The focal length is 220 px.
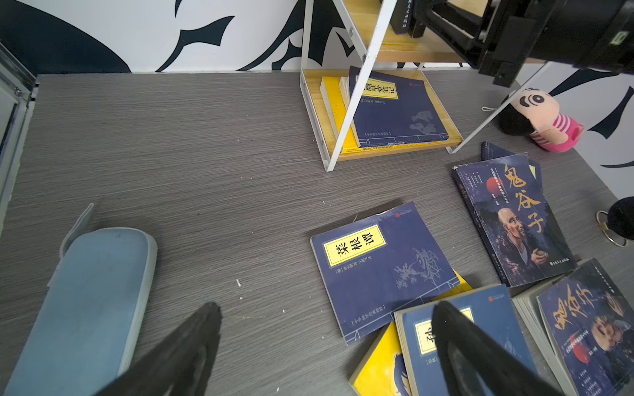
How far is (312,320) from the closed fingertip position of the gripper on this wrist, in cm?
22.1

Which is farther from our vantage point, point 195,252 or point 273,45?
point 273,45

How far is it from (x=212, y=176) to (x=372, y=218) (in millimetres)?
257

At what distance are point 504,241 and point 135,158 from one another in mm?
604

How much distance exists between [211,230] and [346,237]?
0.191 m

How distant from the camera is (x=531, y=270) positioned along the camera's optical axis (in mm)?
366

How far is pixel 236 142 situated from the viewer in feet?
1.233

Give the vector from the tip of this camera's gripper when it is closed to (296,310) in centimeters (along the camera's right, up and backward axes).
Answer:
(-3.7, -9.6, -19.4)

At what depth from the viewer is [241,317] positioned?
0.270 meters

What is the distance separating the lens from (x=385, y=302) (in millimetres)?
296

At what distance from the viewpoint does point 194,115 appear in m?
0.380

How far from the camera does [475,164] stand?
436mm

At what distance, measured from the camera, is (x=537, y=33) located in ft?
0.487

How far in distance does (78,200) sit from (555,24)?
20.20 inches

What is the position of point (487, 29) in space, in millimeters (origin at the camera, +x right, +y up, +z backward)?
(132, 122, -182)

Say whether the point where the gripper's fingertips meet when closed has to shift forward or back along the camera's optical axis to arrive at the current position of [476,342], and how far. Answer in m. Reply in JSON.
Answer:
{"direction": "back", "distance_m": 0.024}

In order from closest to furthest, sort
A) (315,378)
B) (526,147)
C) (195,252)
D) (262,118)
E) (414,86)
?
(315,378)
(195,252)
(262,118)
(414,86)
(526,147)

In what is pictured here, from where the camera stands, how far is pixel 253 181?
1.154 ft

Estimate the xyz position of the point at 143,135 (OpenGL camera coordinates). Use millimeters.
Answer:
(-285, 79, -345)

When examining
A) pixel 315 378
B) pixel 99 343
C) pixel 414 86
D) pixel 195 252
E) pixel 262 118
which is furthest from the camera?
pixel 414 86

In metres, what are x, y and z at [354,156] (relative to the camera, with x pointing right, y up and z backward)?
(0.050, 0.052, -0.374)

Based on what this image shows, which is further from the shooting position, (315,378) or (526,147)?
(526,147)

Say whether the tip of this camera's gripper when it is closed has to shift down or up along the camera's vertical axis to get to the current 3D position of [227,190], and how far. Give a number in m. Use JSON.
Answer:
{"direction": "up", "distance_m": 0.049}

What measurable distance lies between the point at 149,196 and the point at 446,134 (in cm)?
49.1

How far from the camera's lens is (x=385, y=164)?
0.424 metres

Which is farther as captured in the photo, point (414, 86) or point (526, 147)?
point (526, 147)
